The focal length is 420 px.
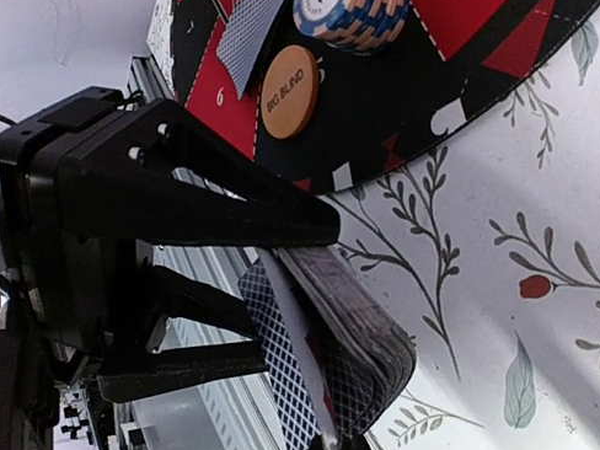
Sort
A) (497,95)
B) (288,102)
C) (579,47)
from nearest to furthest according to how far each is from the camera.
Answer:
1. (579,47)
2. (497,95)
3. (288,102)

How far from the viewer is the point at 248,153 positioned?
0.246 m

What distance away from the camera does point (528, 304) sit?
110mm

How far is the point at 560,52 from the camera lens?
0.098 m

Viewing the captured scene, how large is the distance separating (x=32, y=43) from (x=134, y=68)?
0.166 m

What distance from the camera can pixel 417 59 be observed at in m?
0.140

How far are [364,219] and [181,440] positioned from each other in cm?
38.0

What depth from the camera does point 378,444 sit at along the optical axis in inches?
6.45

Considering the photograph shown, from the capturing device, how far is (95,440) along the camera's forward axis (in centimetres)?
269.5

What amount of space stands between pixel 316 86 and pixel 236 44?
0.096 m

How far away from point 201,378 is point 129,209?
73mm

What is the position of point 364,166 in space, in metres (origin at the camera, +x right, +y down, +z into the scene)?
(0.026, -0.023, 0.165)

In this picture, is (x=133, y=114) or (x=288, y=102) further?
(x=288, y=102)

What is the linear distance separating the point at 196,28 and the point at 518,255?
1.063 ft

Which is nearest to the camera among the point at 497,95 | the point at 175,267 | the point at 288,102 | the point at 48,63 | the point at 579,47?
the point at 579,47

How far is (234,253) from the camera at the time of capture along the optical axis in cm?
28.4

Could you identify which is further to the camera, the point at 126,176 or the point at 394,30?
the point at 394,30

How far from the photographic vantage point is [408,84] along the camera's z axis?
144mm

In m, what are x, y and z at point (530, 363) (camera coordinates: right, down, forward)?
(0.069, 0.042, 0.108)

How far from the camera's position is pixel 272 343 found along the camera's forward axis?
5.70 inches

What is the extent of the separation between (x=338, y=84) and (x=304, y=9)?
3.8 cm

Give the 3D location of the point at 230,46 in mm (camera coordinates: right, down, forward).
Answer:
(-47, -118, 260)

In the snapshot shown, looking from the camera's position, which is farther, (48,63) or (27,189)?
(48,63)
